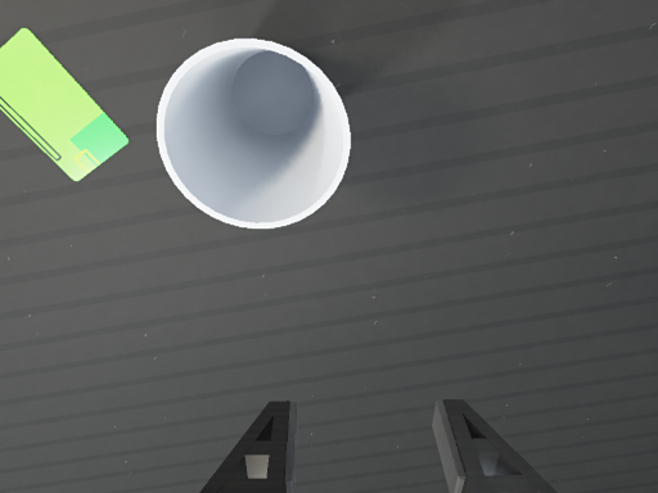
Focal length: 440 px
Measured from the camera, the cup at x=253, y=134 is thirty centimetres away.
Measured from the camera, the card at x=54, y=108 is twenty-nine centimetres away.
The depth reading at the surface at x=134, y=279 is thirty-six centimetres.
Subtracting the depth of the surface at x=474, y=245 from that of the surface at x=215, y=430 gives ten centimetres.
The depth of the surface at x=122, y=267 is thirty-six centimetres.
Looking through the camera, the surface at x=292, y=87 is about twenty-nine centimetres away.
